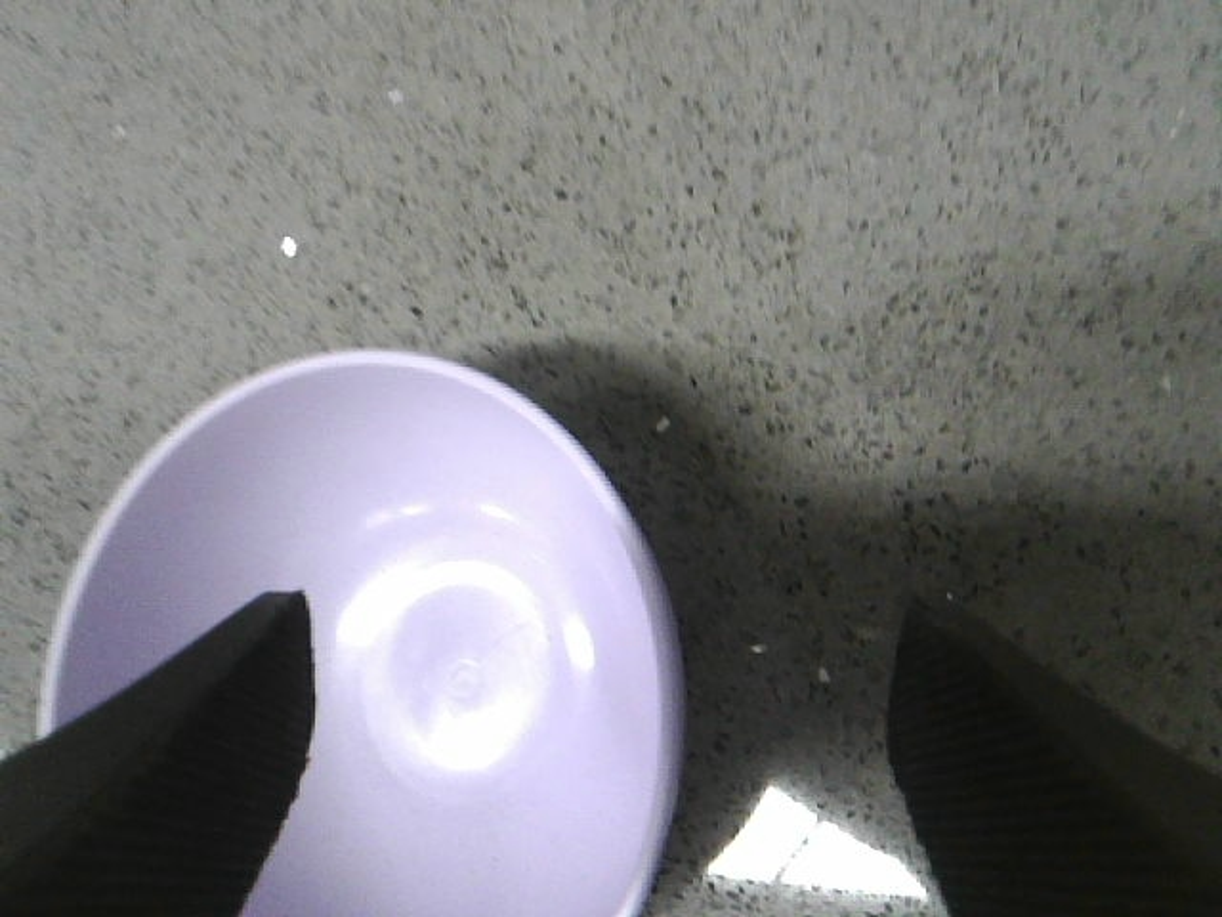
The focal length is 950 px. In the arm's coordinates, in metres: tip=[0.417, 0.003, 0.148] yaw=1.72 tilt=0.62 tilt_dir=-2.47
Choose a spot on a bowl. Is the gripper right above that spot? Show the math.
Bowl: at (384, 631)
Going straight down, the gripper lands at: (674, 649)
Gap right in the image ≈ -0.080 m
Gap up in the image ≈ -0.002 m
Image right, in the arm's axes = (cos(yaw), sin(yaw)) = (cos(1.72), sin(1.72)) = (-0.149, 0.989)
Image up, in the arm's axes = (-sin(yaw), cos(yaw)) = (-0.989, -0.149)
Move = gap right * image right + gap up * image up = -0.080 * (-0.149, 0.989) + (-0.002) * (-0.989, -0.149) = (0.014, -0.079) m
New position = tip + move = (0.417, 0.003) + (0.014, -0.079) = (0.431, -0.076) m
Distance to move = sqrt(0.014^2 + (-0.079)^2) = 0.080 m
Lined up (within 0.02 m)? 0.080 >= 0.02, so no
